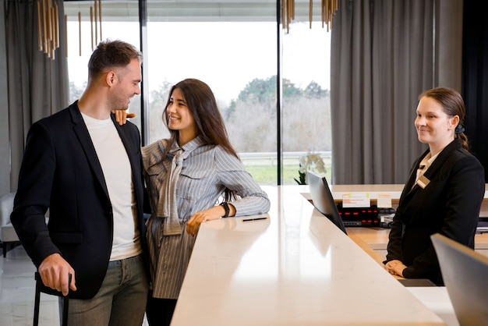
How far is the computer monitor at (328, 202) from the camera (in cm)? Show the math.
Edges: (307, 171), (346, 234)
Real size: about 30.6 cm
Size in pixels = sqrt((346 - 307)^2 + (234 - 171)^2) = 74 px
Focal length: about 570 px
Depth = focal length * real size / size in pixels = 570 * 30.6 / 74 = 235.7 cm
